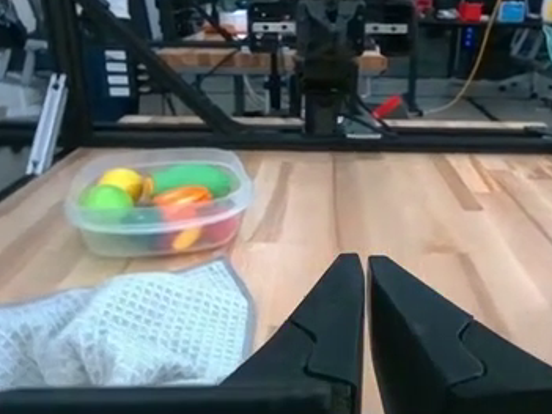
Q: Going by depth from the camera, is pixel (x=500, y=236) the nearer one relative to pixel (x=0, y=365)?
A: No
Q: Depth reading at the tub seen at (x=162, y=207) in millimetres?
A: Approx. 451 millimeters
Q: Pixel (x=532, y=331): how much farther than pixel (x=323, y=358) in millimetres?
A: Approx. 297 millimeters
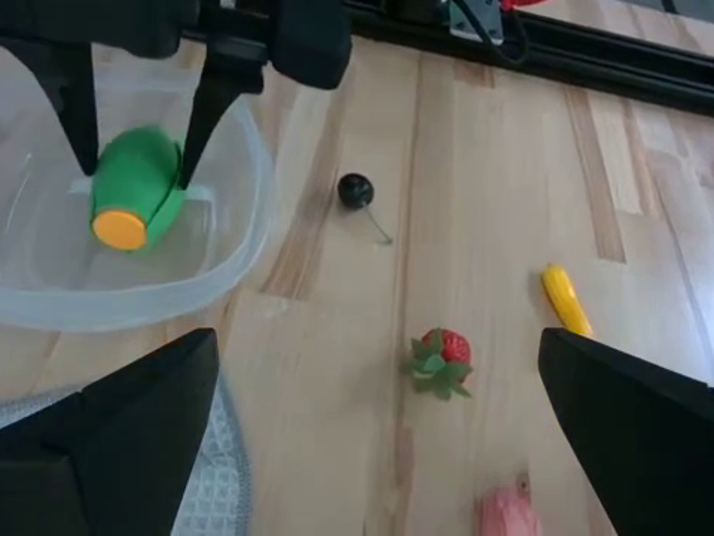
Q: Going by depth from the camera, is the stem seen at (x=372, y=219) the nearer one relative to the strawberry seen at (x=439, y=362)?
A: No
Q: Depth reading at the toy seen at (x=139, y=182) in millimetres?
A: Approx. 254 millimeters
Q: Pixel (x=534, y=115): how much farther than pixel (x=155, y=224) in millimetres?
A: Approx. 168 millimeters
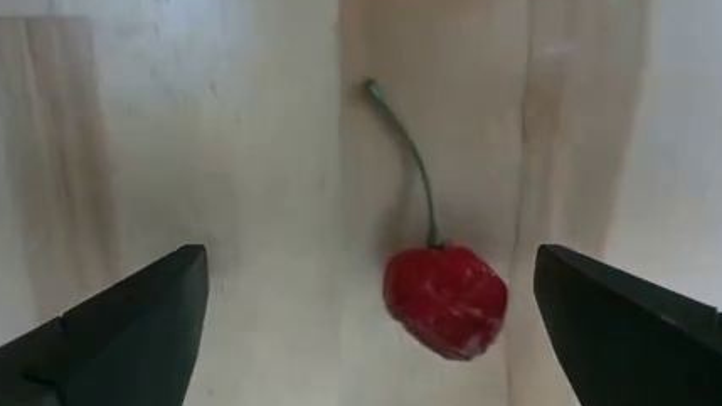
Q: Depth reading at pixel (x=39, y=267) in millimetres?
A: Approx. 107 millimeters
